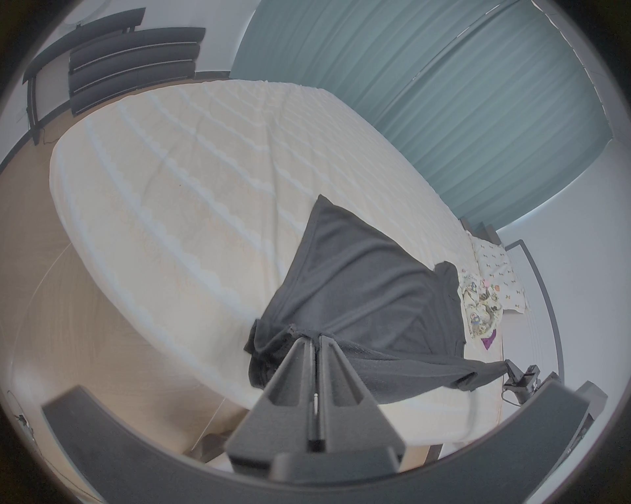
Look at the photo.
Give me the depth of point (x=354, y=195). (in inches) Tell me briefly. Answer: The distance from the camera to point (x=354, y=195) is 15.5in.
Need depth of point (x=377, y=244) from the camera. (in inches) Tell me briefly. Answer: In camera coordinates, point (x=377, y=244) has a depth of 13.1in.
Assess if point (x=390, y=157) is at a larger distance from the camera than point (x=456, y=143). (yes/no) Answer: no
